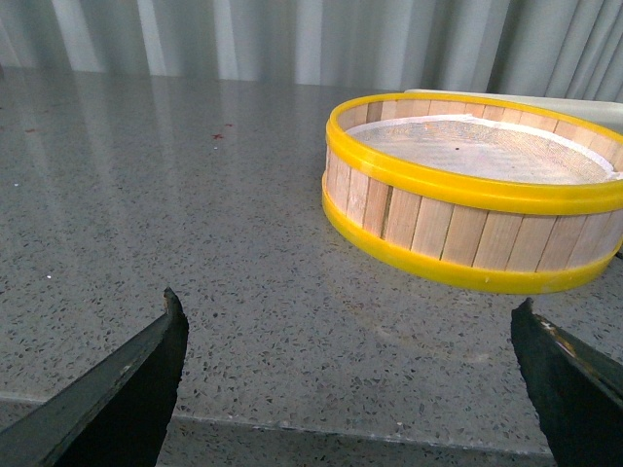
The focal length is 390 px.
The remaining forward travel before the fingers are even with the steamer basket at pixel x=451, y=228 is 0.11 meters.
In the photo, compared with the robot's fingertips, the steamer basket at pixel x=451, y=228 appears higher.
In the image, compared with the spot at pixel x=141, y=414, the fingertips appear higher.
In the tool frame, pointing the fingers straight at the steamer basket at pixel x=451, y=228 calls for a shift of 0.07 meters right and 0.03 meters down.
